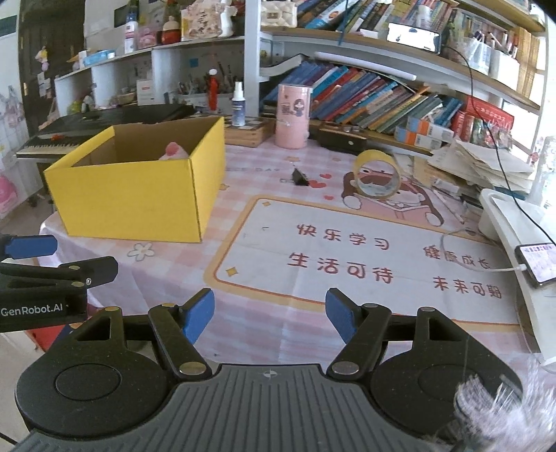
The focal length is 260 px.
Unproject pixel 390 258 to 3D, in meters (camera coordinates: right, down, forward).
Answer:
(0.162, 0.036, 0.320)

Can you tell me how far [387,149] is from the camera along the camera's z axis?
68.1 centimetres

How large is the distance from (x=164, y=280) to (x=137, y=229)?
0.087 metres

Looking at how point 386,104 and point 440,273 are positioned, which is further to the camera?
point 386,104

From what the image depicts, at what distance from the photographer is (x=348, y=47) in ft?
2.013

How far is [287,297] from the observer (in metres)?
0.268

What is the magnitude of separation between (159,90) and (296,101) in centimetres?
60.2

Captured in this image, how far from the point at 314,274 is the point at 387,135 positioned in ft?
2.002

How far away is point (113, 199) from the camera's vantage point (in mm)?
283

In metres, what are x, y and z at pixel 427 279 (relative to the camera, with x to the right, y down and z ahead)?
(0.206, 0.062, 0.289)

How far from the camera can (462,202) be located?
1.521 ft

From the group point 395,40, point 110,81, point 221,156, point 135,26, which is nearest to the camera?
point 221,156

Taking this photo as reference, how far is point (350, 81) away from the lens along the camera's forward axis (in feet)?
2.118

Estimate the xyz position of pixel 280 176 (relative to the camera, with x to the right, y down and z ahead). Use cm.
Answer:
(2.2, -10.6, 49.3)

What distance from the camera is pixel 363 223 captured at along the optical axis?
0.383 m

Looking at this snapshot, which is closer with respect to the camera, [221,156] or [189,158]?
[189,158]

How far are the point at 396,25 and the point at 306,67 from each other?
1.012ft

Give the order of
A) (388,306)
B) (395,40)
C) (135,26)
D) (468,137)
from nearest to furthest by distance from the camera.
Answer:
1. (388,306)
2. (395,40)
3. (468,137)
4. (135,26)

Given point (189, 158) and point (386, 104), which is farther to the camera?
point (386, 104)

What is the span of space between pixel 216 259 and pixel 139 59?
4.010 feet

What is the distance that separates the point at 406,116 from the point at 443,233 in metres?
0.460

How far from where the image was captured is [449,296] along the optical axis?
0.265m

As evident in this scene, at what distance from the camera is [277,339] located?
263mm
